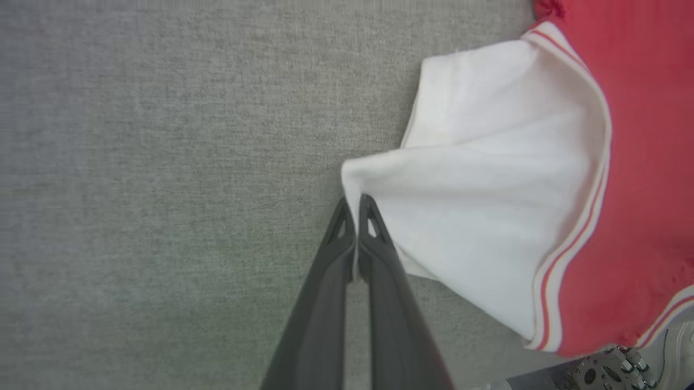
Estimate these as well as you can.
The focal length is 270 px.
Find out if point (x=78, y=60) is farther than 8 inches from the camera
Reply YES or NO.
NO
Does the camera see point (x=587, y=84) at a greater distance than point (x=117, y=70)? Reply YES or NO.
YES
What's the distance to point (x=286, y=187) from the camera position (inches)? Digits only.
4.1
